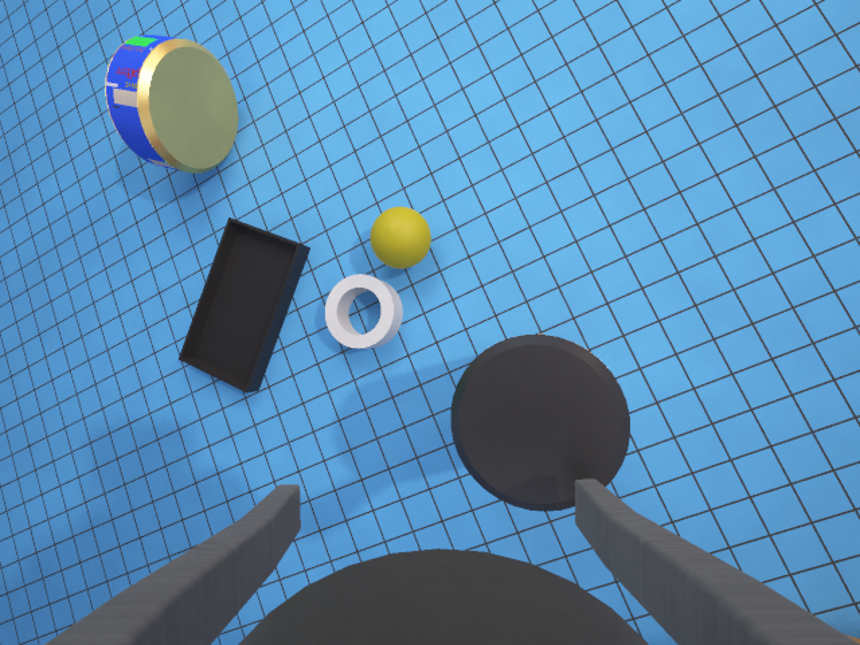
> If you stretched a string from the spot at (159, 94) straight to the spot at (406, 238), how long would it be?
about 18.2 centimetres
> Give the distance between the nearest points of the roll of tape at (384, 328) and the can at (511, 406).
about 7.0 centimetres
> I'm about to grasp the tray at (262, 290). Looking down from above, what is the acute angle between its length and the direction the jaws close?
about 67°
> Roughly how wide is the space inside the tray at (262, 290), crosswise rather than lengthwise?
about 6.1 centimetres
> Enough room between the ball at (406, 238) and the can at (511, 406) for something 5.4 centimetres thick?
yes
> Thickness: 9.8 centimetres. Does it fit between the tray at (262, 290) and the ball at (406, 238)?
no
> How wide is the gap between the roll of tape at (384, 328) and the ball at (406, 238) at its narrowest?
about 1.1 centimetres
